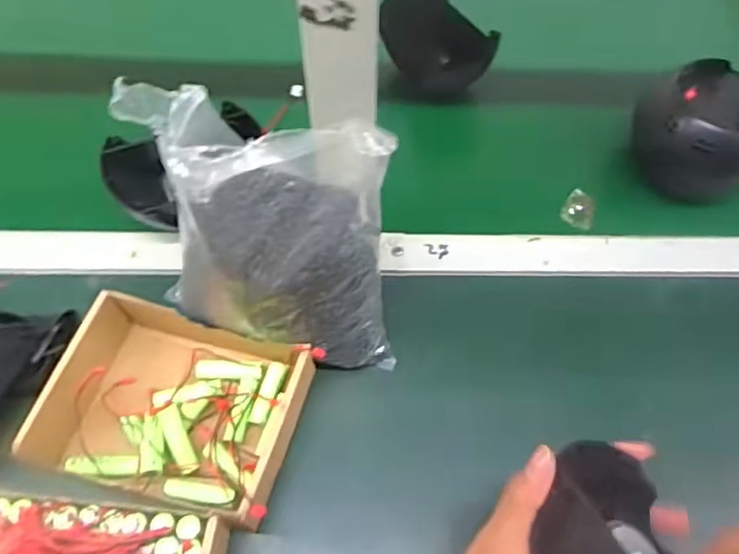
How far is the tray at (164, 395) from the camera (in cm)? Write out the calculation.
Edges: (51, 372), (289, 446)
Physical size ≈ 18.1 cm
Size in the image = √((289 − 51)² + (446 − 372)²) = 249 px
Focal length ≈ 610 px
Distance = focal length × physical size ÷ size in the image = 610 × 18.1 ÷ 249 = 44.3 cm
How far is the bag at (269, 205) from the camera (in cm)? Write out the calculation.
Edges: (115, 80), (390, 365)
Physical size ≈ 27.1 cm
Size in the image = √((390 − 115)² + (365 − 80)²) = 396 px
Distance = focal length × physical size ÷ size in the image = 610 × 27.1 ÷ 396 = 41.7 cm
